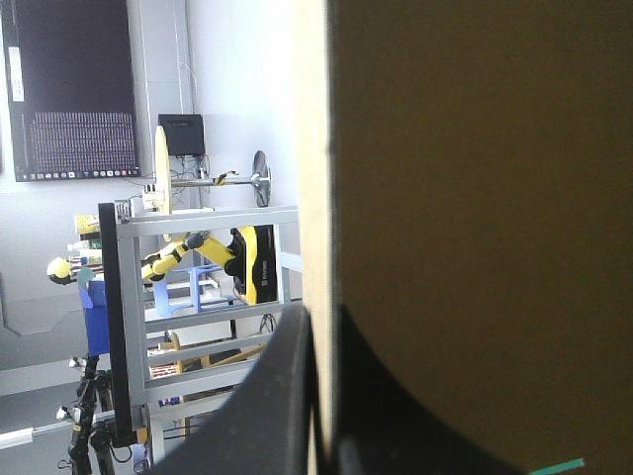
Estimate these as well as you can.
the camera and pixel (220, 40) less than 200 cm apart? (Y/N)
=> N.
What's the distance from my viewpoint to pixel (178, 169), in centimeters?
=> It's roughly 530.2 cm from the lens.
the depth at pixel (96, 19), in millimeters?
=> Roughly 5036 mm.
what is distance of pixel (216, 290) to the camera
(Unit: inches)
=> It's 189.8 in away.
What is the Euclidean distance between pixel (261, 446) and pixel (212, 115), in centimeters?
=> It's about 489.7 cm.
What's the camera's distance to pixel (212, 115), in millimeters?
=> Looks like 4761 mm.
